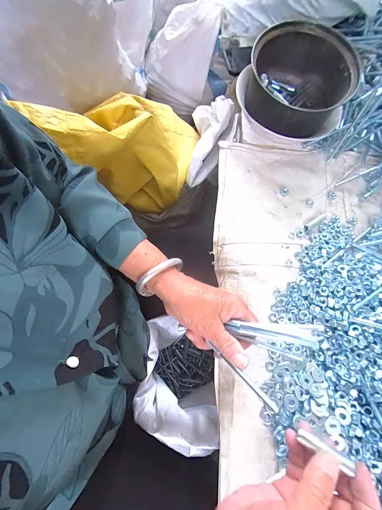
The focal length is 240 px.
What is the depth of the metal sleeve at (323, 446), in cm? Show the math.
Edge pixels: (296, 431), (355, 471)
Real size ≈ 6.0 cm
Size in the image = √((355 - 296)² + (471 - 431)²) = 71 px
Depth = focal length · real size / size in the image = 240 · 6.0 / 71 = 20.3 cm
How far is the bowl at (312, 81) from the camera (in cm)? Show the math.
Edge pixels: (248, 79), (360, 79)
Real size ≈ 20.6 cm
Size in the image = 360 - 248 = 112 px
Depth = focal length · real size / size in the image = 240 · 20.6 / 112 = 44.1 cm
